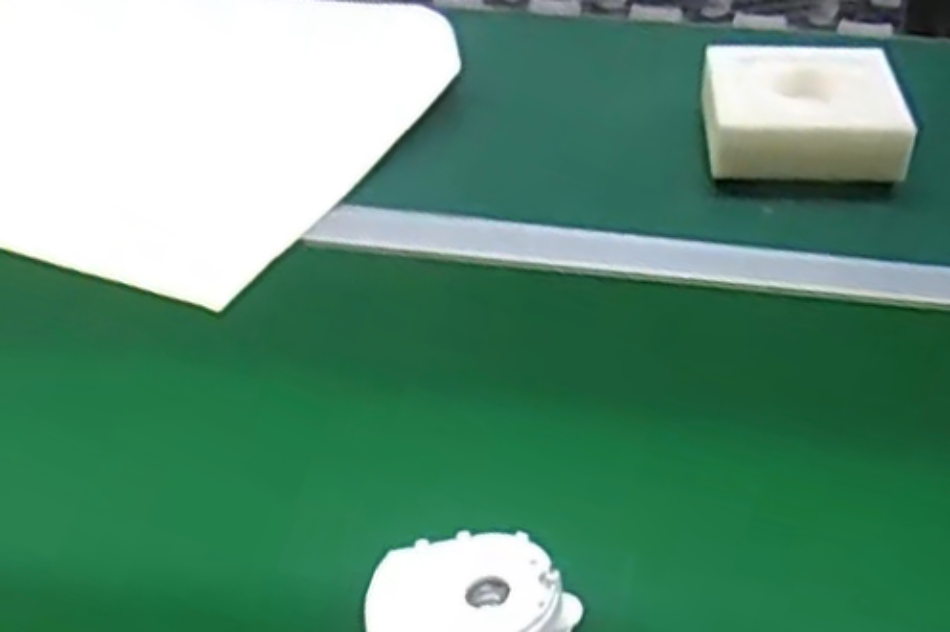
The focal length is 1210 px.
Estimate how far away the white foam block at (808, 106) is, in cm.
82.2
